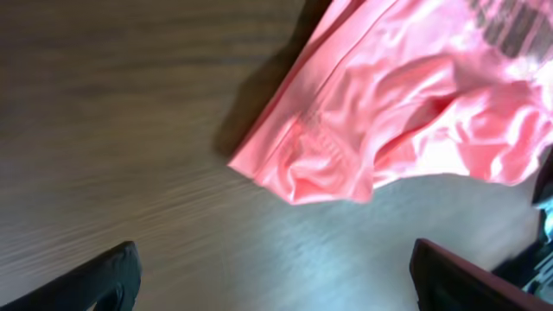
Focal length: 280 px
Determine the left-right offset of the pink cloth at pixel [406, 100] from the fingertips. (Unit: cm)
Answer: Right: 9.7 cm.
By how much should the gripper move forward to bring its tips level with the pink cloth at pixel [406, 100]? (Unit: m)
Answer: 0.136 m.
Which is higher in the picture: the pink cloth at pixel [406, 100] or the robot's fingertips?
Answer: The pink cloth at pixel [406, 100].
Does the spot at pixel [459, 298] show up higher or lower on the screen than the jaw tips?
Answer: Lower.
